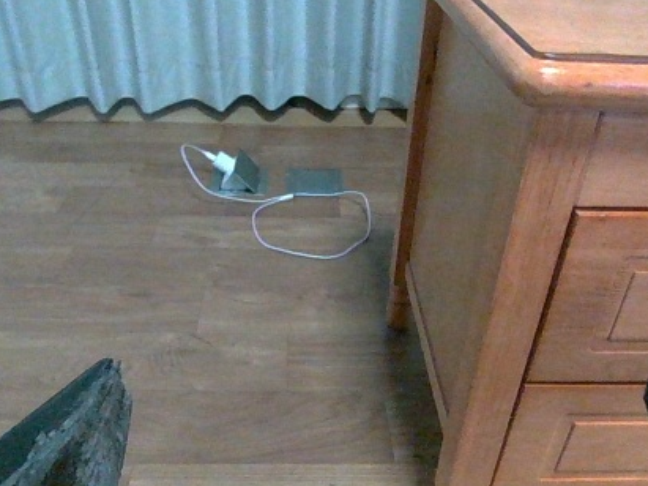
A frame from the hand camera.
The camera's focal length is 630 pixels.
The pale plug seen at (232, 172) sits 1329 mm from the camera.
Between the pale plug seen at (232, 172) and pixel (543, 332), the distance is 972 mm.
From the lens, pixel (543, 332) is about 447 mm away.
